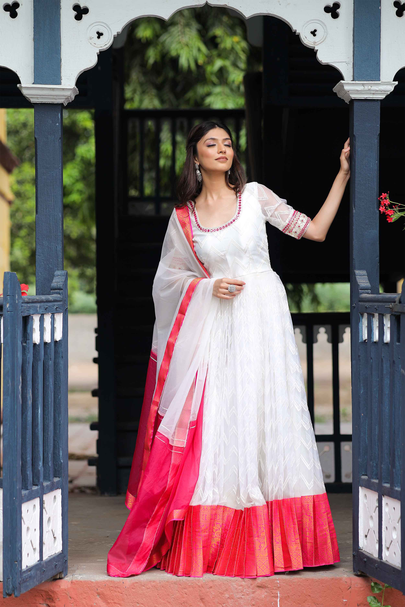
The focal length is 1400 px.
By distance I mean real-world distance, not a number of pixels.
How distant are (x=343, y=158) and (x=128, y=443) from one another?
13.9 ft

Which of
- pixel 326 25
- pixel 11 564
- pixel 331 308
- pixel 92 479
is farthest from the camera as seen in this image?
pixel 331 308

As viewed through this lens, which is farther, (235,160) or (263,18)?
(263,18)

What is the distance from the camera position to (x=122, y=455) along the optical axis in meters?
10.3

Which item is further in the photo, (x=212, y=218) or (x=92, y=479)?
(x=92, y=479)

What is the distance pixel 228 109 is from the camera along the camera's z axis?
13.3m

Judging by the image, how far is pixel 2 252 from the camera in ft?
66.5

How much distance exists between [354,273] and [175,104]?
1869 cm

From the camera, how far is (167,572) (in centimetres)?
621

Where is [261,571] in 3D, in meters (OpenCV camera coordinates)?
(0.25, 1.15, 6.00)

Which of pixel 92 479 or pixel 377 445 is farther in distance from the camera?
pixel 92 479

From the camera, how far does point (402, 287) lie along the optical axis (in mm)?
5277

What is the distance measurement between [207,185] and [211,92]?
1768 centimetres

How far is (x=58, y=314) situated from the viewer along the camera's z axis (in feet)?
20.1

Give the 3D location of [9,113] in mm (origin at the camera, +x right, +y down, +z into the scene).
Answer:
(-4228, -4161, 30609)

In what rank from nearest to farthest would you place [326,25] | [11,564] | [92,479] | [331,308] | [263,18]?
[11,564] → [326,25] → [263,18] → [92,479] → [331,308]

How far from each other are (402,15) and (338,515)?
3253 millimetres

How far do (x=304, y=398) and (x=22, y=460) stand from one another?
148cm

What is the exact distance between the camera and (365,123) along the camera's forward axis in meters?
6.45

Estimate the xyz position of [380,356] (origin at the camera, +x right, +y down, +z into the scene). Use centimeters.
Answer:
(74, 22, 584)

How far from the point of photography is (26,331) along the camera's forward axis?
5.74 m

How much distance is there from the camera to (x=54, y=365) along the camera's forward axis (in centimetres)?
615

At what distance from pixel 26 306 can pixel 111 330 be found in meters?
4.46
